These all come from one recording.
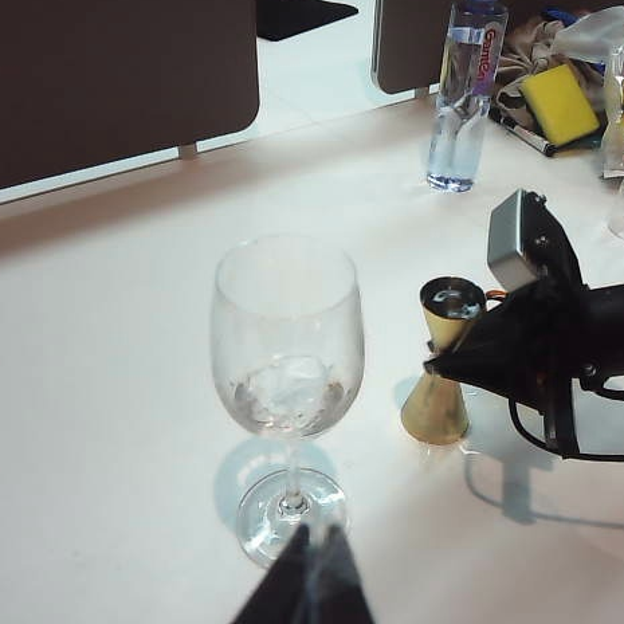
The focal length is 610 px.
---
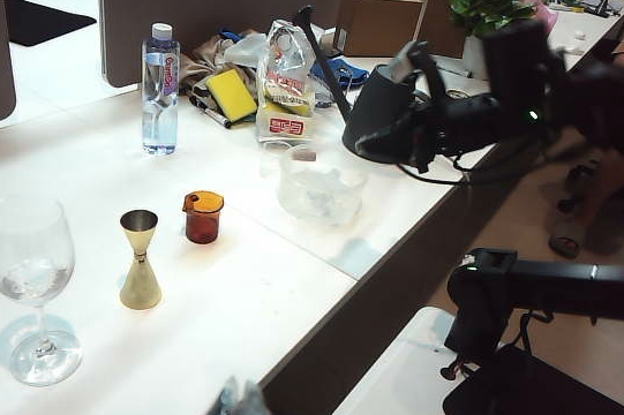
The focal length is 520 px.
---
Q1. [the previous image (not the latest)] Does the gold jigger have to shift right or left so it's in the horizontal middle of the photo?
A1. left

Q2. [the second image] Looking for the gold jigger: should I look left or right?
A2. left

